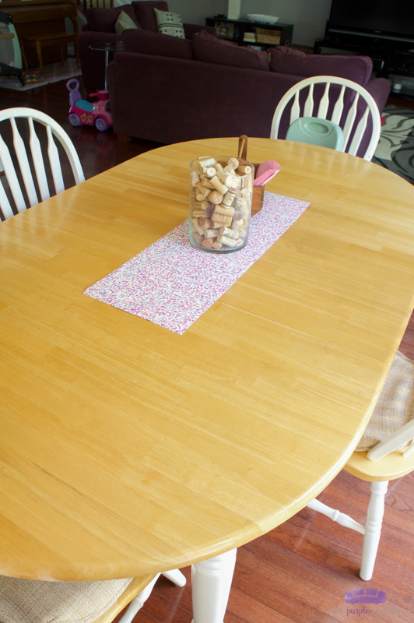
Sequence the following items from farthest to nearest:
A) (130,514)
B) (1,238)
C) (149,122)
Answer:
(149,122) > (1,238) > (130,514)

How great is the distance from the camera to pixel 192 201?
1.10 m

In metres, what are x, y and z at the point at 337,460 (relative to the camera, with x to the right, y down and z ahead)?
(0.19, 0.21, 0.68)

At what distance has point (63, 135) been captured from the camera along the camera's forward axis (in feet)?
4.87

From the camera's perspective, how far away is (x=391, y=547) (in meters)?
1.30

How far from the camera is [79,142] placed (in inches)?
158

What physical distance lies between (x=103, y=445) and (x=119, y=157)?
3399mm

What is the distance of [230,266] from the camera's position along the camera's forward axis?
3.63 ft

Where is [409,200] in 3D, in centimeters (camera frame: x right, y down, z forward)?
(63, -35, 147)

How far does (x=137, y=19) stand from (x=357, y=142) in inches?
181

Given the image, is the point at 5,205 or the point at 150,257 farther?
the point at 5,205

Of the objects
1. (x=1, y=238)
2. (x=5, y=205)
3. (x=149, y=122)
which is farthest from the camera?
(x=149, y=122)

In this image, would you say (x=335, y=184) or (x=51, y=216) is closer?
(x=51, y=216)

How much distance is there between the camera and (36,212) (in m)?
1.26

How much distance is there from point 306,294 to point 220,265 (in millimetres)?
215

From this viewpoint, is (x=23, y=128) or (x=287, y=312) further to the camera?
(x=23, y=128)

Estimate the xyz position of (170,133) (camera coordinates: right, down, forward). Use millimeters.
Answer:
(-294, -1415, 3744)

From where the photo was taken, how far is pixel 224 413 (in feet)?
2.43

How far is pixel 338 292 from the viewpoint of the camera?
1.04 meters

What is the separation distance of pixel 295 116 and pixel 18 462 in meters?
1.86

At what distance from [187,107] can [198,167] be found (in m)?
2.73

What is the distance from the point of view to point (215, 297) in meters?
1.00

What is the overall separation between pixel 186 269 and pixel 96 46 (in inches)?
156
